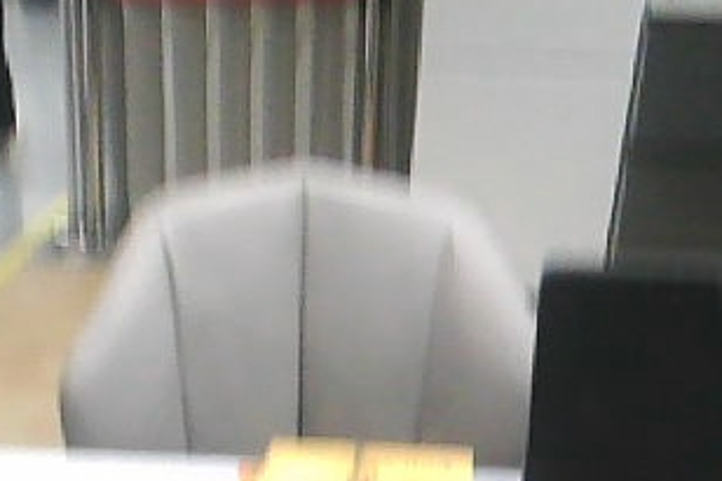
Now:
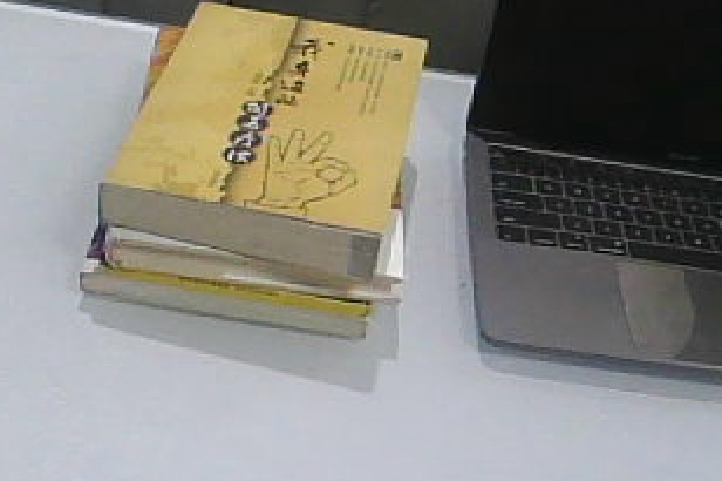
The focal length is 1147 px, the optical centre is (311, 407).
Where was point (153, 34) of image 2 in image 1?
[235, 470]
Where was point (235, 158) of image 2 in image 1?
out of view
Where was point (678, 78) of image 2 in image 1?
[704, 459]
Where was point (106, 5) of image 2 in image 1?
[192, 448]
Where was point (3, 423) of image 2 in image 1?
out of view
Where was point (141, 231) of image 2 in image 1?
out of view
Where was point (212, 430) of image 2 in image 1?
out of view
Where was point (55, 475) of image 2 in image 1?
out of view
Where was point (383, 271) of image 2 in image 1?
out of view
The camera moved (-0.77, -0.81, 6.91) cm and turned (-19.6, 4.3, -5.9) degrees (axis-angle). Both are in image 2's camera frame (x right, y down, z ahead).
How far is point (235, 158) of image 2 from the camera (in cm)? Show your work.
Match in image 1: out of view, so can't triangulate
Depth by eye ≈ 59.8 cm
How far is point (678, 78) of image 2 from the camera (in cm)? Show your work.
Match in image 1: (704, 459)
Lens distortion: small
With the camera's turn undone = (704, 459) rotated by (19.6, -4.3, 5.9) degrees = (635, 98)
Parallax in x = 635 - 678 = -43 px
Pixels from centre = 635 - 311 = 324 px
Depth = (focal length * move right - pixels from centre * move ahead) / parallax = (1147 * (-0.77) - 324 * 6.91) / (-43) = (-883.19 - 2238.84) / (-43) = -3122.03 / (-43) = 72.6 cm
